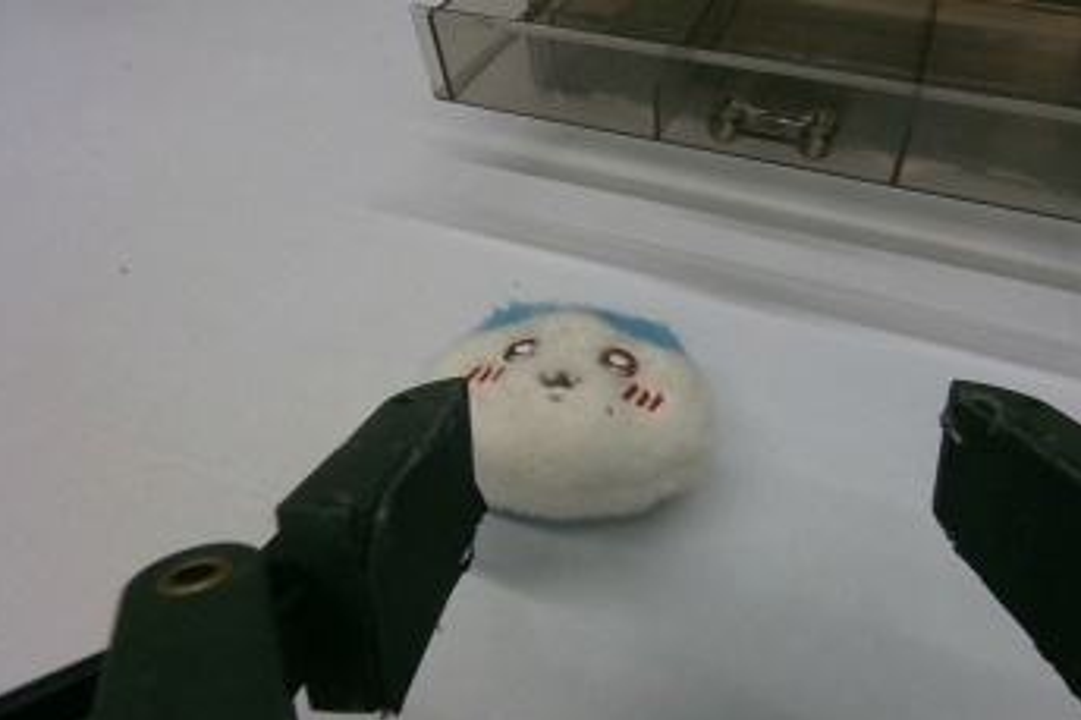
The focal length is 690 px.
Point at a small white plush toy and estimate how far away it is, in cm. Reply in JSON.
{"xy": [595, 438], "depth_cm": 13.2}
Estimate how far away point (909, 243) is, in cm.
22.9
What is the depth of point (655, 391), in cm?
14.0
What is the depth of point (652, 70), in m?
0.193
